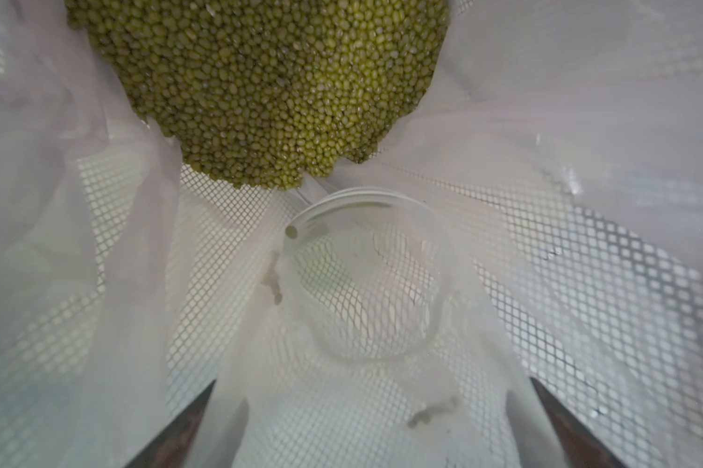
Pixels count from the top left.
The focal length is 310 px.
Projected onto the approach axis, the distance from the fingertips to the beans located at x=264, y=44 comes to 0.119 m.
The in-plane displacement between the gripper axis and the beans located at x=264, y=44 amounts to 0.061 m to the left and 0.085 m up.
